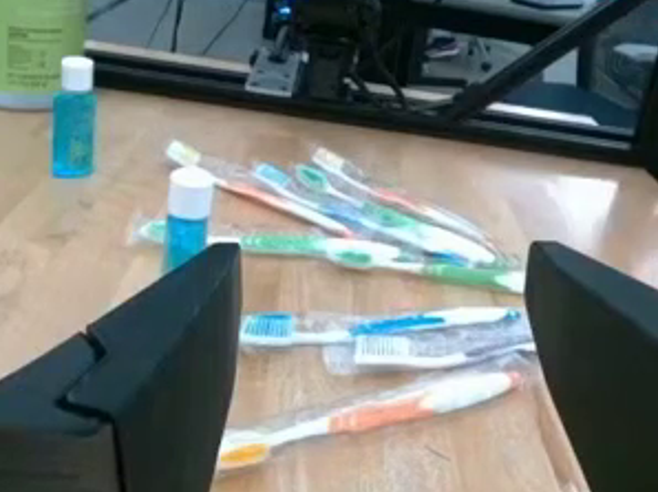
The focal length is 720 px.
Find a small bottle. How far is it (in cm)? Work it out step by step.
Location: (76, 102)
Edge pixels: (75, 58), (75, 177)
Apparent size = 177 - 58 = 119 px
Real size ≈ 9.2 cm
Distance = focal length × real size / apparent size = 720 × 9.2 / 119 = 55.7 cm
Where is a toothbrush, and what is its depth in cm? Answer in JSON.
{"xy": [449, 396], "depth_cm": 36.5}
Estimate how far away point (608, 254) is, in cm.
55.3
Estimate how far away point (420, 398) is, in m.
0.36
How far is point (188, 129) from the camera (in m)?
0.68
